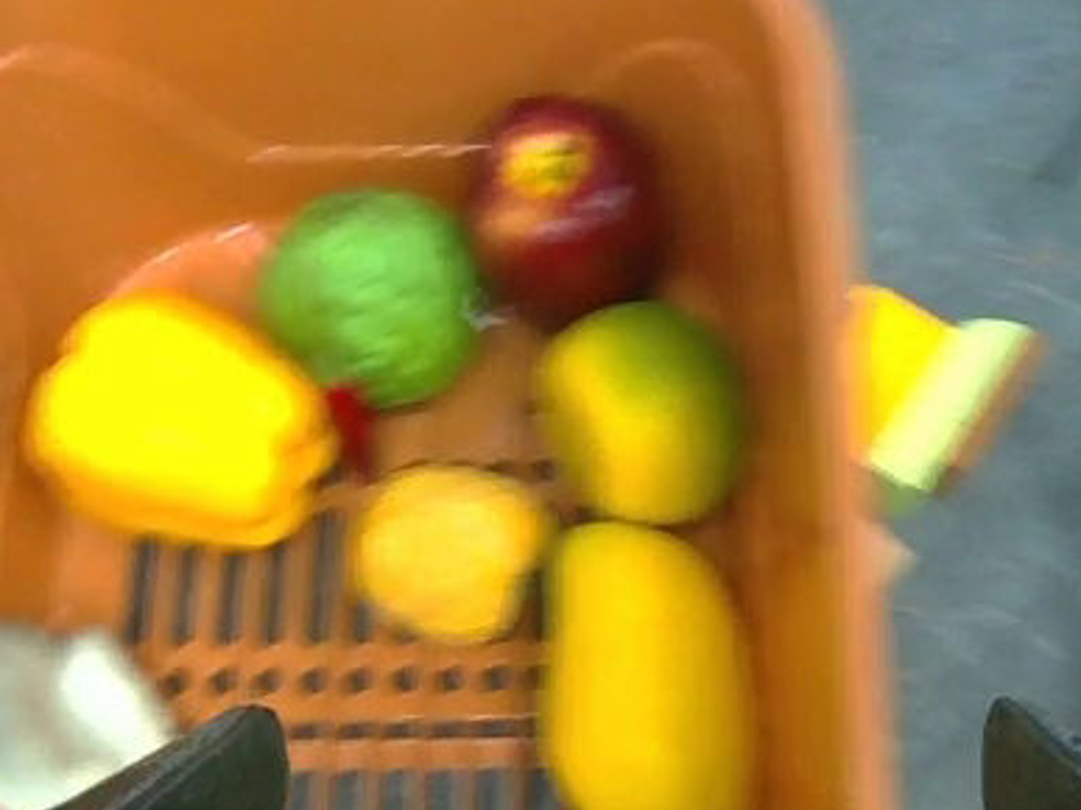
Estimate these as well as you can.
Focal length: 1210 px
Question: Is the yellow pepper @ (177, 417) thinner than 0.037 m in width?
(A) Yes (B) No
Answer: B

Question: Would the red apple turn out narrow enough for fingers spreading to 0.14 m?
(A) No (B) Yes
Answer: B

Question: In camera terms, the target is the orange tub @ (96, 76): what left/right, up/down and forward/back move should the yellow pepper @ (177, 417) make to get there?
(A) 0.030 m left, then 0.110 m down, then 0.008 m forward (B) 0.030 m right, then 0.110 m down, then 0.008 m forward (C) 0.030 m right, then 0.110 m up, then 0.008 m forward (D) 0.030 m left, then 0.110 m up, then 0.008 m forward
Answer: D

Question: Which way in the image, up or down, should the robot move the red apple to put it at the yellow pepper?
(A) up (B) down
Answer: B

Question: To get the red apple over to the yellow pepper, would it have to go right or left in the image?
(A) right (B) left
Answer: B

